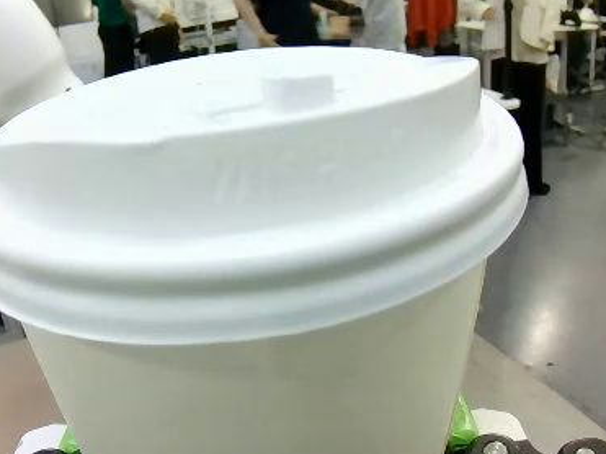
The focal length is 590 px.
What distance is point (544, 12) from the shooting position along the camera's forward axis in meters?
2.735

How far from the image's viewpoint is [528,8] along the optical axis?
2728 millimetres

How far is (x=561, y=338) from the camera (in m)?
2.258

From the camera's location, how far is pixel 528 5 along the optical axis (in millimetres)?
2721

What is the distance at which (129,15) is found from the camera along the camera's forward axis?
426.5 centimetres

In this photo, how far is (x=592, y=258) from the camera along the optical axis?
277.9cm

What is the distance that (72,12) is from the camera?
5.583 meters

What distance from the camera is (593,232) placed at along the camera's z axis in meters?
3.025

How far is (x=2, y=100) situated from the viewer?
42.8cm
